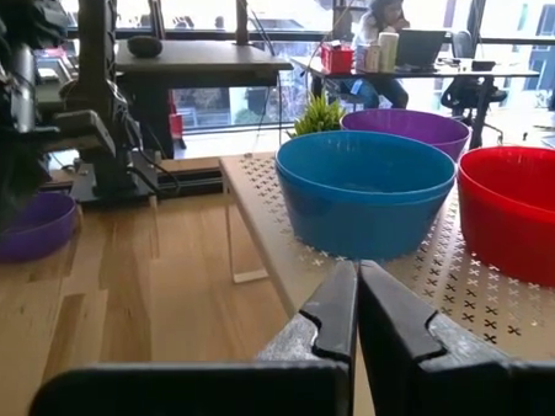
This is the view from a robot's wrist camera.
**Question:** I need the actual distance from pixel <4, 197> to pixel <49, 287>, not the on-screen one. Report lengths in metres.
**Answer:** Approximately 0.163 metres.

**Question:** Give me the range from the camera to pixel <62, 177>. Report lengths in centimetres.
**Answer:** 74.7 centimetres, roughly.

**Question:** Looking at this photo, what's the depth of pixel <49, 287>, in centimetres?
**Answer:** Roughly 47.8 centimetres from the viewpoint.

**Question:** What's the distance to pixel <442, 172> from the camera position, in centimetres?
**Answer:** I'd estimate 25.5 centimetres.

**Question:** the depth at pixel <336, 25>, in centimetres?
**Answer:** Pixel <336, 25> sits about 329.0 centimetres away.

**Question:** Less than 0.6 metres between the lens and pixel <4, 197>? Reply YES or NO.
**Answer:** YES.

